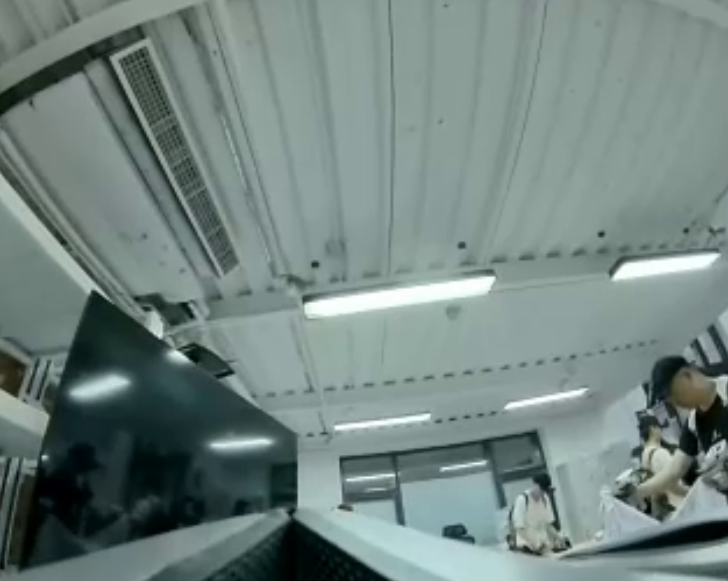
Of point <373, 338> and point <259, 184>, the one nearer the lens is point <259, 184>.
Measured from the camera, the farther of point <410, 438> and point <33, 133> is point <410, 438>.
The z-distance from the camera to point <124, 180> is 1.3 m.
